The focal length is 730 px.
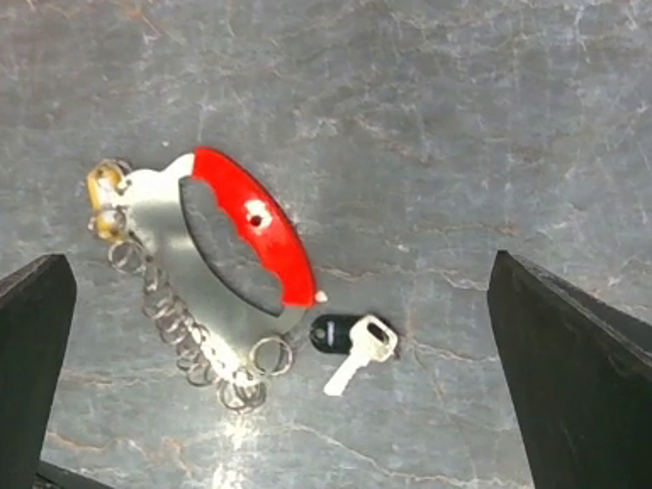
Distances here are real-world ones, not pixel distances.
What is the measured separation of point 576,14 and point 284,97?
169 millimetres

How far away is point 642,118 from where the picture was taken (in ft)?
1.26

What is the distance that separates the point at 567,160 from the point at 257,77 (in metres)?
0.18

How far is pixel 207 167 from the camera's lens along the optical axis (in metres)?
0.44

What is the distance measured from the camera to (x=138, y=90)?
0.46 metres

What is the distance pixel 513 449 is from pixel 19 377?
333 mm

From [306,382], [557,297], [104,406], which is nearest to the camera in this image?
[557,297]

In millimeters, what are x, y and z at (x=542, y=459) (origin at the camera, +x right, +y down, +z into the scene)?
(36, 36, 128)

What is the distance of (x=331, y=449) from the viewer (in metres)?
0.43

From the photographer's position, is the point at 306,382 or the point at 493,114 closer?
the point at 493,114

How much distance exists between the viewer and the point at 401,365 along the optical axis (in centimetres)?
41.8

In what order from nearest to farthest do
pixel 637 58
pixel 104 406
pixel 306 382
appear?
pixel 637 58 < pixel 306 382 < pixel 104 406

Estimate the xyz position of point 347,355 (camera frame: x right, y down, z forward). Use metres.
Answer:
(0.011, 0.063, 0.425)

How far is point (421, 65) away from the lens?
1.351 feet

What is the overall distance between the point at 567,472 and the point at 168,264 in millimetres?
361

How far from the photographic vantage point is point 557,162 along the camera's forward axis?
1.296 feet

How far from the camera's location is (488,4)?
40.2cm

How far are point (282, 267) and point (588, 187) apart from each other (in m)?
0.17

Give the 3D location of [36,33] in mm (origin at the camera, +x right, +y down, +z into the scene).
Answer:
(-196, -143, 475)

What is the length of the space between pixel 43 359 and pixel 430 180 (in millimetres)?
305

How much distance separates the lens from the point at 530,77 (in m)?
0.40

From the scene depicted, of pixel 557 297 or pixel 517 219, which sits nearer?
pixel 557 297

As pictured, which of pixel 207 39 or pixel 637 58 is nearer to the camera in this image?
pixel 637 58
